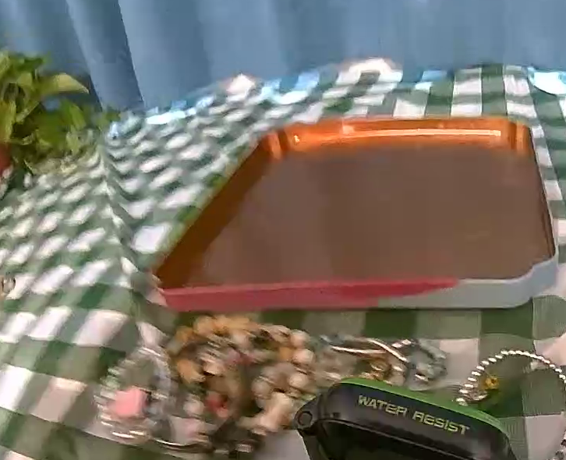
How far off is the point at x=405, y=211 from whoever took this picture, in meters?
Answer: approximately 0.329 m
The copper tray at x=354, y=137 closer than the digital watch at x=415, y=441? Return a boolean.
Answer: false
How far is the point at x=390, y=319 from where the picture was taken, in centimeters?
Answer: approximately 23.7 cm
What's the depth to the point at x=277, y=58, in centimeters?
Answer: approximately 65.0 cm
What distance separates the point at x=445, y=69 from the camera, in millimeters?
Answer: approximately 552 mm
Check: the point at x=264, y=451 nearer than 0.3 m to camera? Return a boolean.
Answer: true
